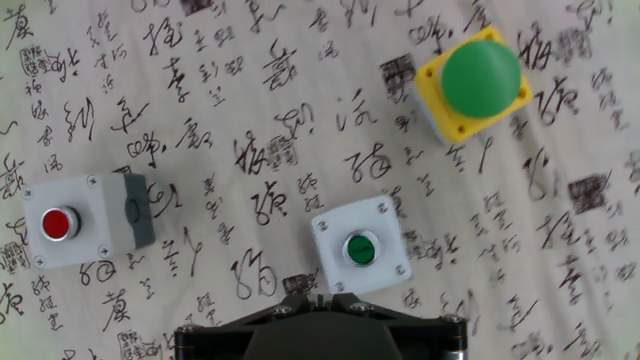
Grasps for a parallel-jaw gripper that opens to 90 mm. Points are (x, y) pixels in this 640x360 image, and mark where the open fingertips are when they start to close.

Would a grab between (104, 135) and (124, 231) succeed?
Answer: No

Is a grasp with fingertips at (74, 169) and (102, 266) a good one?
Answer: Yes

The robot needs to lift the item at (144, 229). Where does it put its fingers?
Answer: [[68, 170], [94, 268]]

